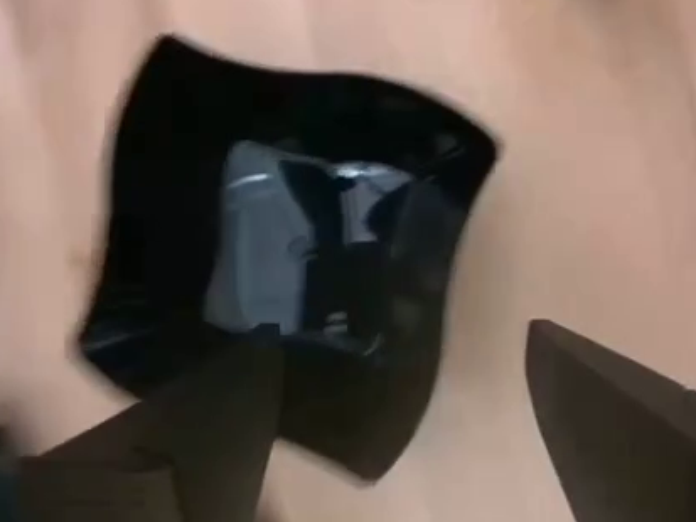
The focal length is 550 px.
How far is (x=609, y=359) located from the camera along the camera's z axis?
0.088 metres

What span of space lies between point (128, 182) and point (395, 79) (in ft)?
0.243

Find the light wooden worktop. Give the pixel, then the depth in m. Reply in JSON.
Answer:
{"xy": [631, 164], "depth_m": 0.138}

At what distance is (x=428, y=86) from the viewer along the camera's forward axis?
0.481 ft

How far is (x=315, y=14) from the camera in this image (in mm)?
151

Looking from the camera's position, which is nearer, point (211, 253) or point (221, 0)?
point (211, 253)

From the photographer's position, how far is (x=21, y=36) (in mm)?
169

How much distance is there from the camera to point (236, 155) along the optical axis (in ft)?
0.383

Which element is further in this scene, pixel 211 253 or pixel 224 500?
pixel 211 253

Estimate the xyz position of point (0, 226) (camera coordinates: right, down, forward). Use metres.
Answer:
(-0.109, -0.011, 0.173)

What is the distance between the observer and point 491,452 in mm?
151

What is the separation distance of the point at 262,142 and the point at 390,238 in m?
0.034

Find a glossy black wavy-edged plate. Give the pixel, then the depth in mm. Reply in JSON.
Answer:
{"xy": [285, 273], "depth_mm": 114}

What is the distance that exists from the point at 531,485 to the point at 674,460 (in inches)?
3.72

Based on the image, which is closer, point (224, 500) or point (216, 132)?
point (224, 500)

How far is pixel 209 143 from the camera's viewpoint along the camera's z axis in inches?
4.63

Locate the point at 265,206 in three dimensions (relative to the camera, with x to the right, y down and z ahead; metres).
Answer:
(-0.017, -0.012, 0.116)

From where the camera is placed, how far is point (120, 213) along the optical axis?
12.2cm

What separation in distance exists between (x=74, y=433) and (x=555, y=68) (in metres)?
0.180
